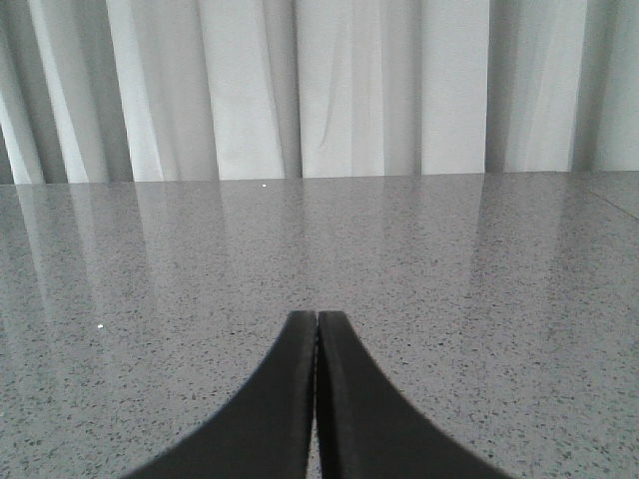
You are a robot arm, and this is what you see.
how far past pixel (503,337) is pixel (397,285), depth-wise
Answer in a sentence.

The front-to-back separation from pixel (503,337) back to pixel (397,285) is 75 mm.

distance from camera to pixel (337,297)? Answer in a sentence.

From the look of it, pixel (337,297) is 401 mm from the camera.

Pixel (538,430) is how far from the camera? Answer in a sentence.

From where the picture was taken, pixel (538,430) is about 262 mm away.

